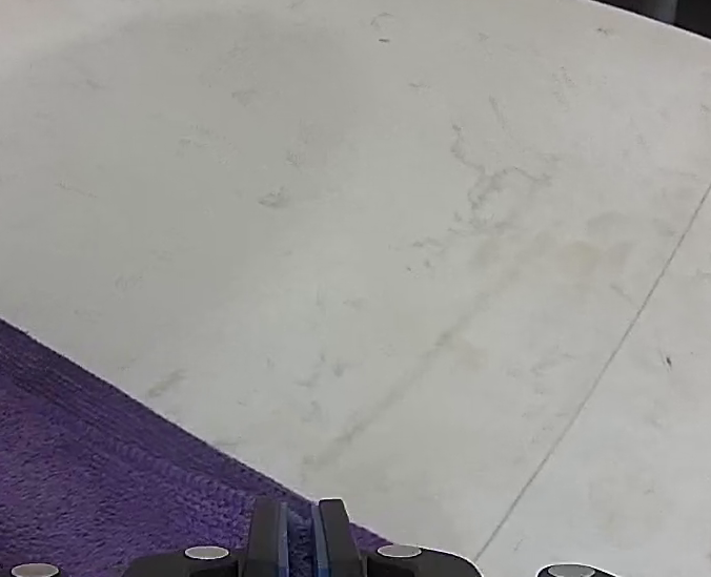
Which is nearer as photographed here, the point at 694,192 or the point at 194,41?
the point at 694,192

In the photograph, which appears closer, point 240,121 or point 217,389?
point 217,389

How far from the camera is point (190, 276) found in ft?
0.882

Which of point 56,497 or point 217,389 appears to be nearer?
point 56,497

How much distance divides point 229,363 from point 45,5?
345 mm

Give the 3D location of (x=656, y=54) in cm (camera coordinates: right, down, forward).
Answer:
(15.3, -11.9, 36.8)

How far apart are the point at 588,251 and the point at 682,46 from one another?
0.179 meters

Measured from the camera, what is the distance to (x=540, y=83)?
0.348 m

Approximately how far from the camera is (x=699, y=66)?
0.359m

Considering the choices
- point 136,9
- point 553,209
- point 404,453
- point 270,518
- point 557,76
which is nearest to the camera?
point 270,518

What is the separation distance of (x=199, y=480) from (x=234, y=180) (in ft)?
0.505

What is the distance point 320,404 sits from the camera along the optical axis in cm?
22.7

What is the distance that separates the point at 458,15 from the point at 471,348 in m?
0.231

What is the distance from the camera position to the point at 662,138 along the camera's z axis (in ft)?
1.036

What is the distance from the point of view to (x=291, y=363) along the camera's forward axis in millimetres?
239

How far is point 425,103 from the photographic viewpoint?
33.8 cm

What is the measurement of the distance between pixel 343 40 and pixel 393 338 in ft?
0.658

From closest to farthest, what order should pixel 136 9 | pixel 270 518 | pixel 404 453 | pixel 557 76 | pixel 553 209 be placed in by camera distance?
pixel 270 518, pixel 404 453, pixel 553 209, pixel 557 76, pixel 136 9

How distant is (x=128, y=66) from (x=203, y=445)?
256 mm

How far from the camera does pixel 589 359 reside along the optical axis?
23.4 centimetres

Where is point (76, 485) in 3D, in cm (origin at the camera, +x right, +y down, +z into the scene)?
(-6.7, 4.7, 17.7)

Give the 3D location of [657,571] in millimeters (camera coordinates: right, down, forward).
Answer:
(79, 71, 183)

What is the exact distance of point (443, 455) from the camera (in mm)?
212
